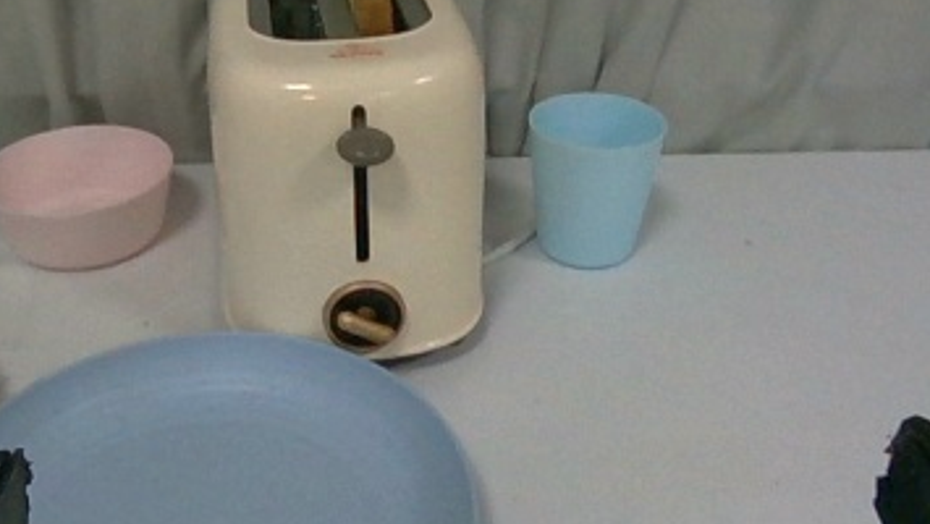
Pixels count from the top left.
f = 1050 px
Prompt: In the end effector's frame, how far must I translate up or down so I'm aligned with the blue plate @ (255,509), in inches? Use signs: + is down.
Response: 10.2

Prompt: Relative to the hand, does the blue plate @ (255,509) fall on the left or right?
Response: left

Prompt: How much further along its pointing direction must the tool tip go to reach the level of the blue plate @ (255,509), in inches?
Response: 9.7

